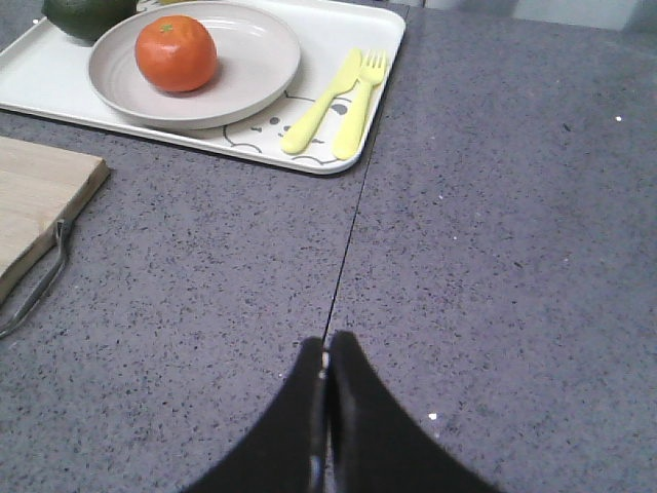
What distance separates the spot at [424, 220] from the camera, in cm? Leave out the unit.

40

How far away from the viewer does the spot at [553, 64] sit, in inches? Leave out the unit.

21

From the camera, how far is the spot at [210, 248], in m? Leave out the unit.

0.37

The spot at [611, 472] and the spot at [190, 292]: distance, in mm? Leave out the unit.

276

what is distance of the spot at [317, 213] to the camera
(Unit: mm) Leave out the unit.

399

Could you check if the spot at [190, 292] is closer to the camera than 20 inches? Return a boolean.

True

